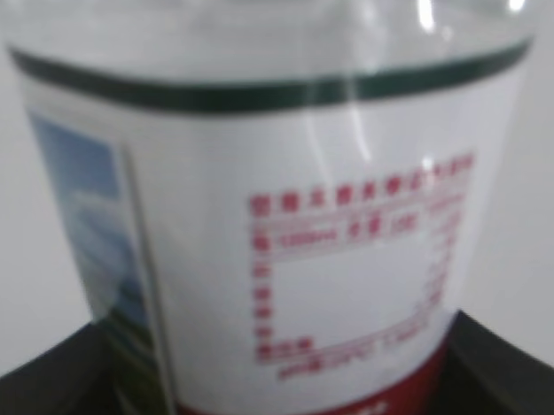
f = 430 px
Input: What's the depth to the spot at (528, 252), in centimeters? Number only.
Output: 30.8
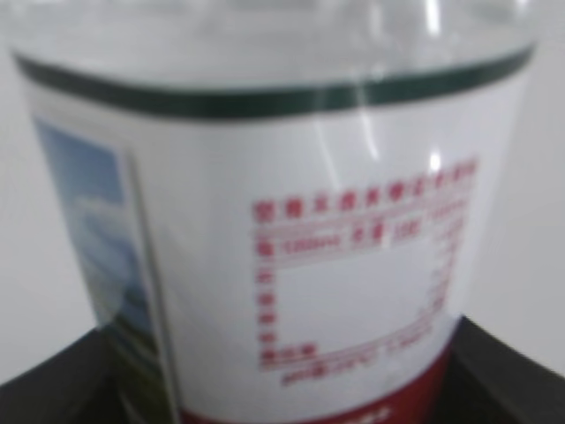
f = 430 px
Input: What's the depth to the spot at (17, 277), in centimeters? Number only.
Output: 36.7
